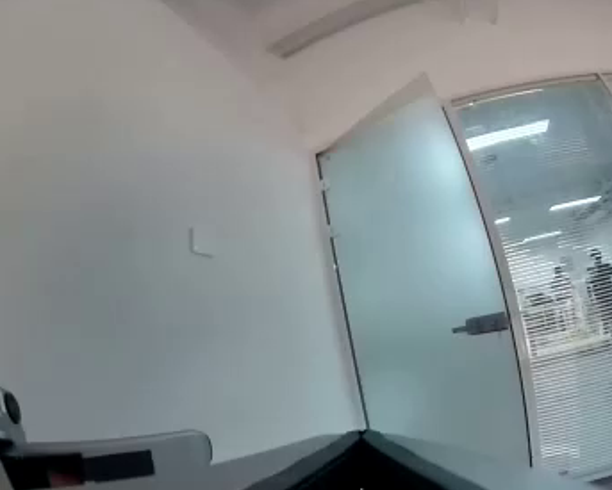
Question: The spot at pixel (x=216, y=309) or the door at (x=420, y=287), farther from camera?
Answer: the door at (x=420, y=287)

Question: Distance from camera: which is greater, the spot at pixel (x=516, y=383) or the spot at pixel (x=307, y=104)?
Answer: the spot at pixel (x=307, y=104)

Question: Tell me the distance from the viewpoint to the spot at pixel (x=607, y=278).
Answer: 0.812 meters

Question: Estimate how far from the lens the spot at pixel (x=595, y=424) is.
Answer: 0.655 meters

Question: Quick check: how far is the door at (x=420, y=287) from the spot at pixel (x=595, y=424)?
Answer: 1.218 meters

